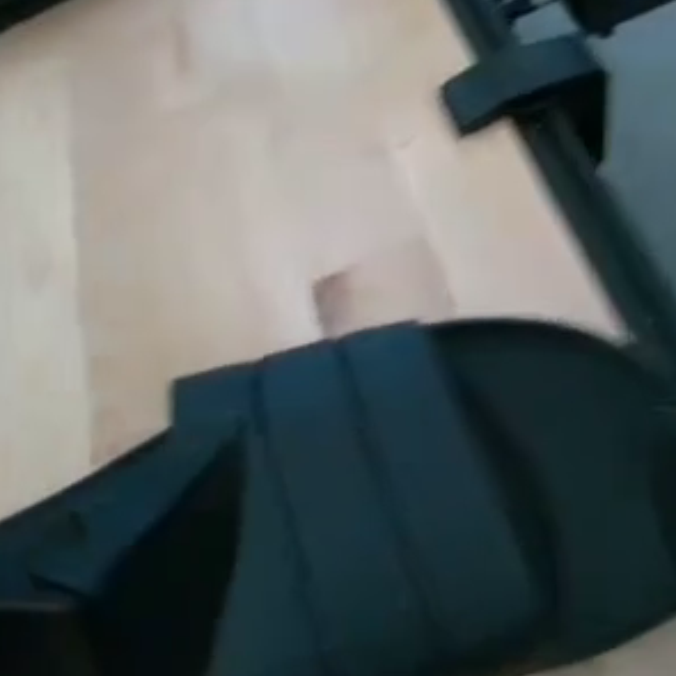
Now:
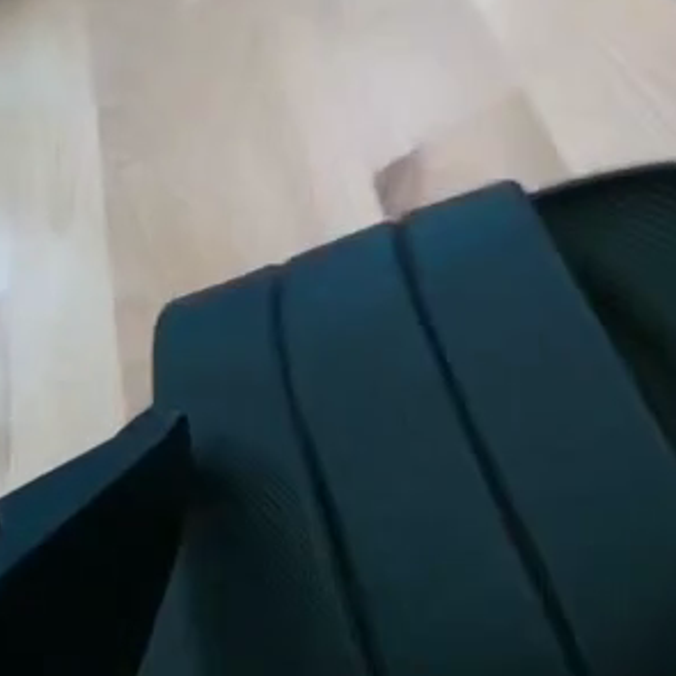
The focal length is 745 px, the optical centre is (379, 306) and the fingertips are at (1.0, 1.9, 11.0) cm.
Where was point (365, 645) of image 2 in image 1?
[311, 620]
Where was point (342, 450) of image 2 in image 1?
[299, 496]
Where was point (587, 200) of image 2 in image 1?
[464, 337]
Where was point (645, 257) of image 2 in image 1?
[498, 382]
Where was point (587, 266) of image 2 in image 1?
[460, 383]
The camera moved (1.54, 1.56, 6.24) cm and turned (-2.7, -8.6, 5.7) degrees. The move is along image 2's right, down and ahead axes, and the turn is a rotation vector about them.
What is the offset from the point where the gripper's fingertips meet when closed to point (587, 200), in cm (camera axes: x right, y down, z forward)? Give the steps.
Match in image 1: (464, 337)
Lens distortion: small
Without the rotation = (464, 337) rotated by (2.7, 8.6, -5.7) degrees = (581, 288)
Parallax in y = 288 − 200 = 88 px
Pixels from centre = 288 − 306 = -18 px
Depth = (focal length × move down − pixels from centre × move ahead) / parallax = (745 × 1.56 − (-18) × 6.24) / 88 = (1162.2 − (-112.32)) / 88 = 1274.52 / 88 = 14.5 cm
Right of the camera = (x − centre x) × depth / focal length = (587 − 379) × 14.5 / 745 = 4.0 cm
Down from the camera = (y − centre y) × depth / focal length = (200 − 306) × 14.5 / 745 = -2.1 cm
From the fingertips = (right, down, depth) − fingertips = (4.0, -2.1, 14.5) − (1.0, 1.9, 11.0) = (3.0, -4.0, 3.5) cm
Between the fingers? no
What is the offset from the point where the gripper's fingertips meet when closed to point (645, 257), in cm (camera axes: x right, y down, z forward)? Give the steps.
Match in image 1: (498, 382)
Lens distortion: small
Without the rotation = (498, 382) rotated by (2.7, 8.6, -5.7) degrees = (621, 331)
Parallax in y = 331 − 257 = 74 px
Pixels from centre = 331 − 306 = 25 px
Depth = (focal length × move down − pixels from centre × move ahead) / parallax = (745 × 1.56 − 25 × 6.24) / 74 = (1162.2 − 156) / 74 = 1006.2 / 74 = 13.6 cm
Right of the camera = (x − centre x) × depth / focal length = (645 − 379) × 13.6 / 745 = 4.9 cm
Down from the camera = (y − centre y) × depth / focal length = (257 − 306) × 13.6 / 745 = -0.9 cm
From the fingertips = (right, down, depth) − fingertips = (4.9, -0.9, 13.6) − (1.0, 1.9, 11.0) = (3.9, -2.8, 2.6) cm
Between the fingers? no
